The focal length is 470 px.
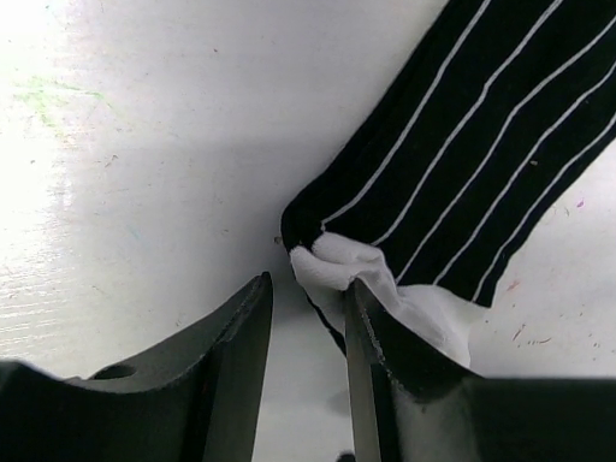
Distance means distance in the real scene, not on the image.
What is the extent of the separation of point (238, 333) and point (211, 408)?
0.078 ft

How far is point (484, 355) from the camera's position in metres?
0.201

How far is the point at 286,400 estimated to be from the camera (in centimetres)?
17.7

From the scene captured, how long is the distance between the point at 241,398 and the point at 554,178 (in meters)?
0.135

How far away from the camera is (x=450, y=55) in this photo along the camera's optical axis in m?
0.136

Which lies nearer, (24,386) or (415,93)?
(24,386)

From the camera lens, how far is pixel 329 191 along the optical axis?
5.64 inches

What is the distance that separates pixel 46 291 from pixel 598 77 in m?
0.183

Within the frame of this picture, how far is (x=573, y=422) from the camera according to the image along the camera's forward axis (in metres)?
0.031

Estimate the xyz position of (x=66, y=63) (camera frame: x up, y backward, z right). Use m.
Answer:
(0.039, -0.111, -0.056)

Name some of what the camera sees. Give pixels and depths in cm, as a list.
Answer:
- striped sock (507, 143): 15.2 cm

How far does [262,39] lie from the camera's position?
0.122 metres

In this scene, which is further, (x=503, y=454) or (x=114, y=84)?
(x=114, y=84)

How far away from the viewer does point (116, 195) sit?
127 millimetres

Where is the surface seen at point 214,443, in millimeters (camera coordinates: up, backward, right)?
(-34, -75, -15)

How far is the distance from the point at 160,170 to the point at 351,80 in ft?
0.193

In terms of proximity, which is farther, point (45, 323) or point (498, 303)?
point (498, 303)

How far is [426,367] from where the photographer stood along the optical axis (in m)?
0.078
